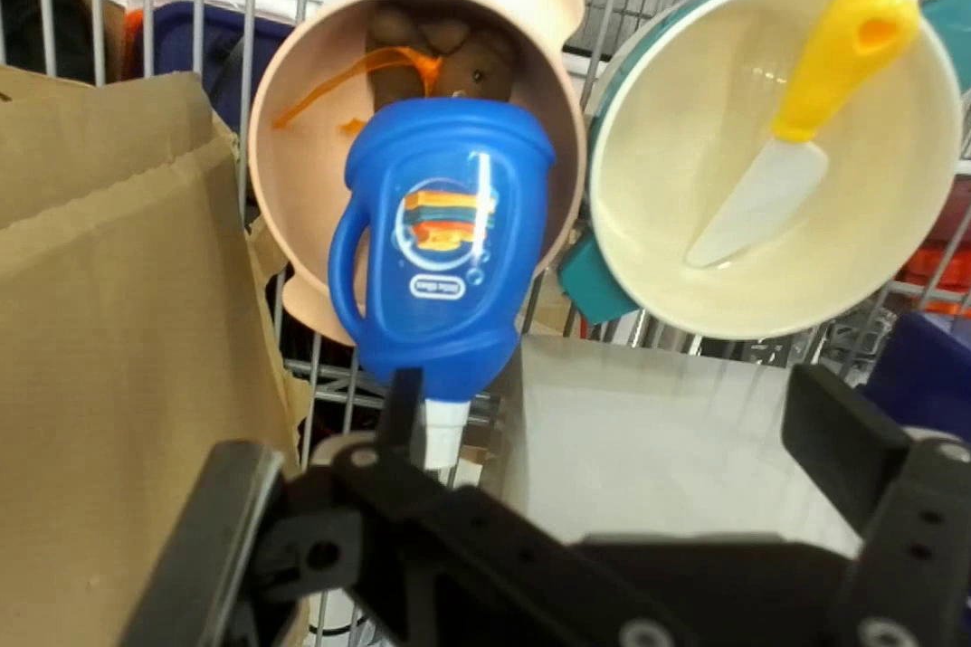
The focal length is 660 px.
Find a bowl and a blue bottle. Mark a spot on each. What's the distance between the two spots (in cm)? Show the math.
Bowl: pixel (693, 87), depth ≈ 25.3 cm
Blue bottle: pixel (452, 156), depth ≈ 21.6 cm
Offset across the image ≈ 9.7 cm
Depth offset = 25.3 - 21.6 = 3.7 cm
Straight-line distance = sqrt(offset across the image^2 + depth offset^2) = sqrt(9.7^2 + 3.7^2) = 10.4 cm
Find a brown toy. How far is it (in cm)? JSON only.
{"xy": [472, 46], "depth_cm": 23.5}
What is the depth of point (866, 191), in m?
0.25
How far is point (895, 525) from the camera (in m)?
0.09
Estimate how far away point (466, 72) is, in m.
0.24
